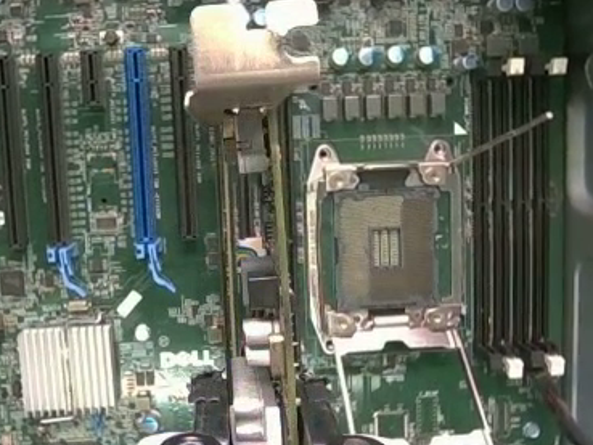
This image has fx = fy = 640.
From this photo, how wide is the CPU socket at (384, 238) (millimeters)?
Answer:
approximately 77 mm
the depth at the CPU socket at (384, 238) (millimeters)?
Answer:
approximately 308 mm
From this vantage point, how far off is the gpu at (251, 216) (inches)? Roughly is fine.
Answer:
approximately 12 in
